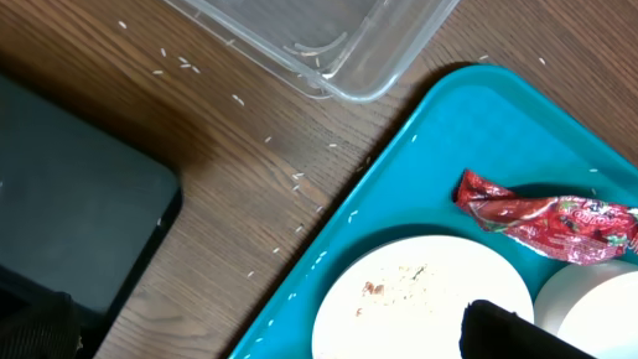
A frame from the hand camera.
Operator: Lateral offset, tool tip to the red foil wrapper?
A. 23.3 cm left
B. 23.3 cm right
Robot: B
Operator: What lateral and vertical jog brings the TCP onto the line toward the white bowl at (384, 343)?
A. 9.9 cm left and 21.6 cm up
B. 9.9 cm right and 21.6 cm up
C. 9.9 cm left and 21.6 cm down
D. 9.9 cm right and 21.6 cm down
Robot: D
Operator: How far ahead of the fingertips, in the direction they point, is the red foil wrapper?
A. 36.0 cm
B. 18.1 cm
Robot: B
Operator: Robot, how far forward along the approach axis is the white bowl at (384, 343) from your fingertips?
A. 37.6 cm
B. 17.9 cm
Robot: B
